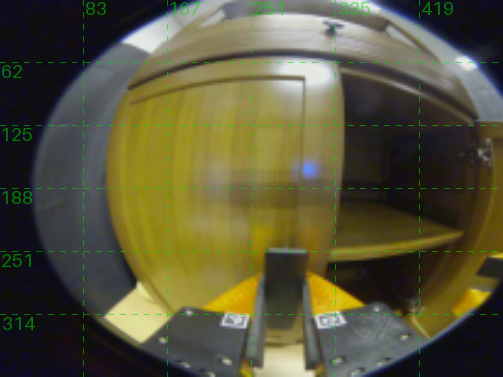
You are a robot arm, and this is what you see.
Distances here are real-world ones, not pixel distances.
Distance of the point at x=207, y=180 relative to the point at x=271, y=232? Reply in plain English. About 7.7 cm apart.
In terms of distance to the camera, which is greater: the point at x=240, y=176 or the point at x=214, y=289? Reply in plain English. Looks like the point at x=214, y=289.
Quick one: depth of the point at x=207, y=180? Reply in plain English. Depth: 14.6 cm.
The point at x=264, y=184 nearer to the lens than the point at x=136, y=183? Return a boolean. True
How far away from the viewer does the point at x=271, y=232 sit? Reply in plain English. About 14.3 cm from the camera.
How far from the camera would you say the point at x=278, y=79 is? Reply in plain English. 12.2 cm from the camera.
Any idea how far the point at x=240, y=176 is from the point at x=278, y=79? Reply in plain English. Around 10.7 cm.
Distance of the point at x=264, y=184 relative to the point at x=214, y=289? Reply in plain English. Just about 15.9 cm.
